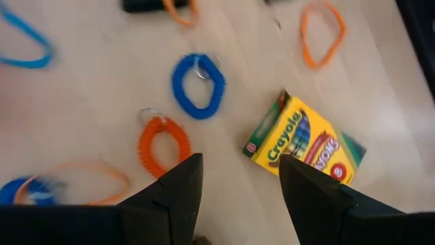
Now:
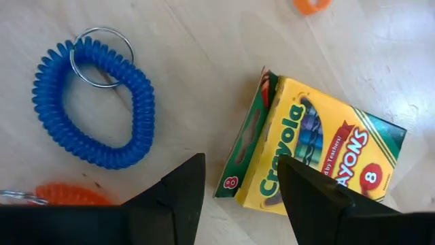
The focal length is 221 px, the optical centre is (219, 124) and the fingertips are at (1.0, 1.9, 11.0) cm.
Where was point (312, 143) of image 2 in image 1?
[303, 137]
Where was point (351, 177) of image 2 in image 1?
[324, 168]
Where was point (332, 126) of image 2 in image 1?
[316, 131]
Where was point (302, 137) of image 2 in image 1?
[297, 132]
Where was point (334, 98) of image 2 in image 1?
[320, 115]
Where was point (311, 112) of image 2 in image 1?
[305, 119]
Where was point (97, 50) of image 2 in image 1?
[206, 60]
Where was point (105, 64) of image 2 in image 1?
[207, 68]
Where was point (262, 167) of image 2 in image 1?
[271, 142]
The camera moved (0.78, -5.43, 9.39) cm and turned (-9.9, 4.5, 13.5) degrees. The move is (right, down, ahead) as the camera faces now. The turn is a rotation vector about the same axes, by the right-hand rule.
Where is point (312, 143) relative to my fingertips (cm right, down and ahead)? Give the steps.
Match in image 1: (303, 137)
Lens distortion: small
Corrected for the turn = (303, 137) rotated by (9.9, -4.5, -13.5) degrees = (281, 81)
Disparity in y = 81 - 143 = -62 px
Pixels from centre = 81 - 124 = -43 px
Depth = (focal length * move down - pixels from centre * move ahead) / disparity = (221 * (-5.43) - (-43) * 9.39) / (-62) = (-1200.03 - (-403.77)) / (-62) = -796.26 / (-62) = 12.8 cm
Right of the camera = (x - centre x) * depth / focal length = (312 - 219) * 12.8 / 221 = 5.4 cm
Down from the camera = (y - centre y) * depth / focal length = (143 - 124) * 12.8 / 221 = 1.1 cm
Offset = (right, down, depth) - fingertips = (5.4, 1.1, 12.8) - (1.0, 1.9, 11.0) = (4.4, -0.8, 1.8) cm
If I closed now, would that point be between the fingertips? no
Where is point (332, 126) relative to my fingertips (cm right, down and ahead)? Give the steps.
Match in image 1: (316, 131)
Lens distortion: small
Corrected for the turn = (316, 131) rotated by (9.9, -4.5, -13.5) degrees = (292, 73)
Disparity in y = 73 - 126 = -53 px
Pixels from centre = 73 - 124 = -51 px
Depth = (focal length * move down - pixels from centre * move ahead) / disparity = (221 * (-5.43) - (-51) * 9.39) / (-53) = (-1200.03 - (-478.89)) / (-53) = -721.14 / (-53) = 13.6 cm
Right of the camera = (x - centre x) * depth / focal length = (332 - 219) * 13.6 / 221 = 7.0 cm
Down from the camera = (y - centre y) * depth / focal length = (126 - 124) * 13.6 / 221 = 0.1 cm
Offset = (right, down, depth) - fingertips = (7.0, 0.1, 13.6) - (1.0, 1.9, 11.0) = (6.0, -1.8, 2.6) cm
If I closed now, would that point be between the fingertips? no
